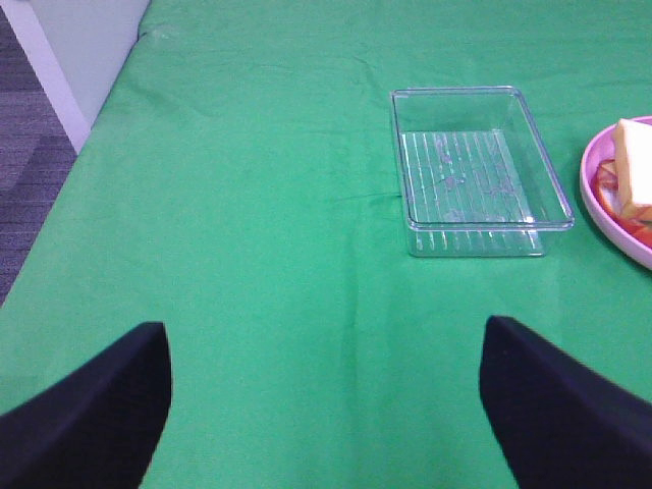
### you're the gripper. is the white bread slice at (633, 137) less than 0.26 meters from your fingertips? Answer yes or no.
No

